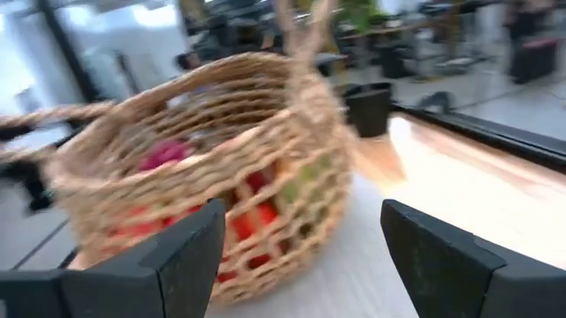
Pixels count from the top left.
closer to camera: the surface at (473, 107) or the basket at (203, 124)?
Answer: the basket at (203, 124)
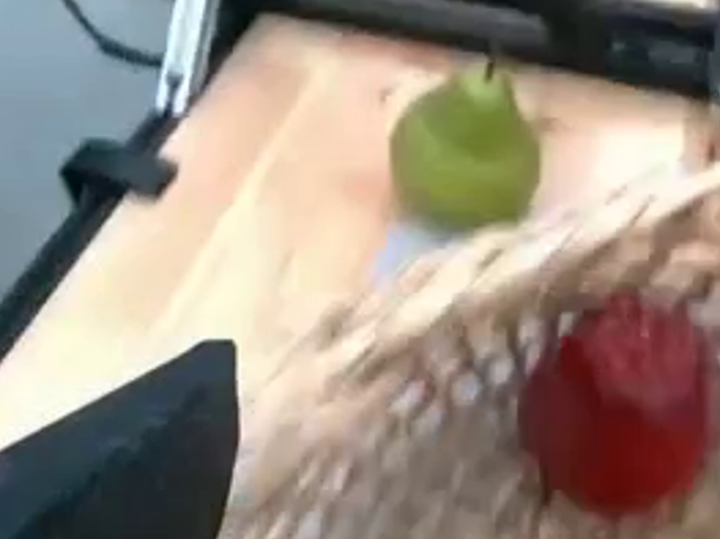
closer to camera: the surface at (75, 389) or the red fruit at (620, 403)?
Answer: the red fruit at (620, 403)
